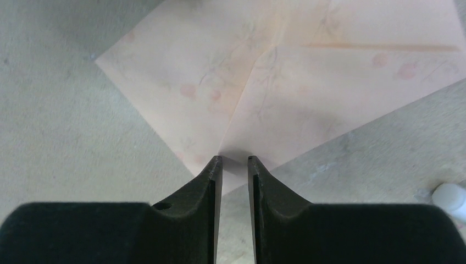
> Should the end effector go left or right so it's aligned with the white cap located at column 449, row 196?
Right.
